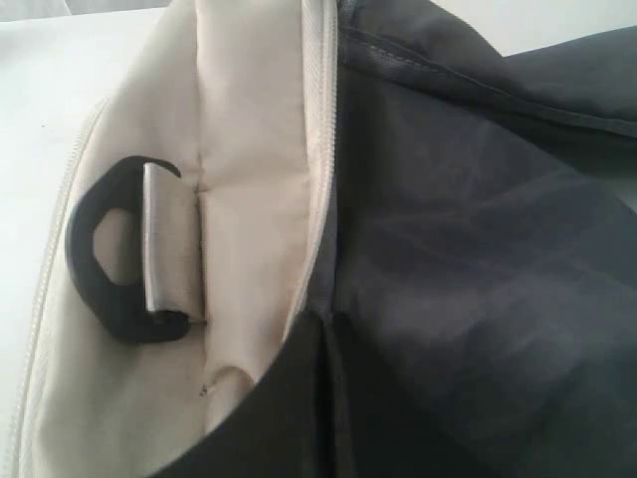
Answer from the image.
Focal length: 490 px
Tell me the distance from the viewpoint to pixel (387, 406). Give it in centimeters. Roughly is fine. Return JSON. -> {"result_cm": 8}
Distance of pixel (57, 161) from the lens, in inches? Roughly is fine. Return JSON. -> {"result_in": 16}
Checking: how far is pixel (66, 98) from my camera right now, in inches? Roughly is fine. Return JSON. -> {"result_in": 19}
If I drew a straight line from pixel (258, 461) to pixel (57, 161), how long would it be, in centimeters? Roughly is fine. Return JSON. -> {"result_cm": 42}
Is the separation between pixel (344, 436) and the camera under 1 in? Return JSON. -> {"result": false}
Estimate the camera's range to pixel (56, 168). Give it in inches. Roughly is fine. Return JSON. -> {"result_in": 16}
